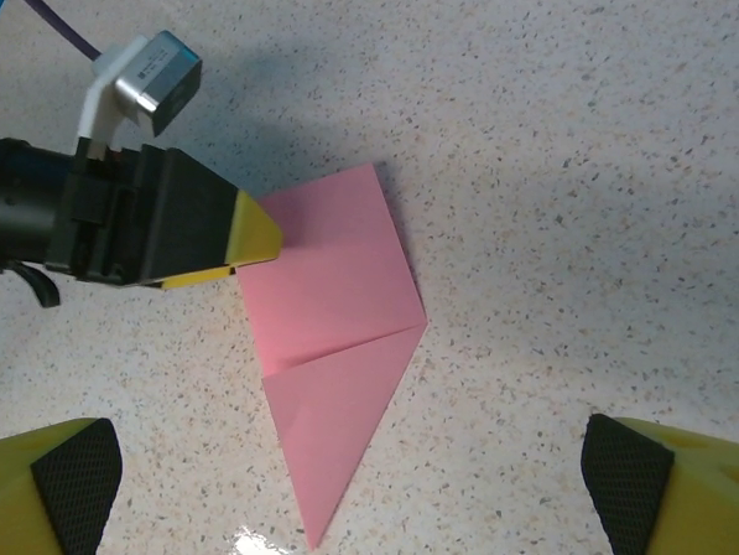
[request] how far is the paper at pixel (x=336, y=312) in front of gripper along the direction its pointing
[inches] Digits only.
[reply] 6.7
[request] What is the lateral distance, with direction, from the gripper tips to the paper (inches)?
[reply] 0.3 left
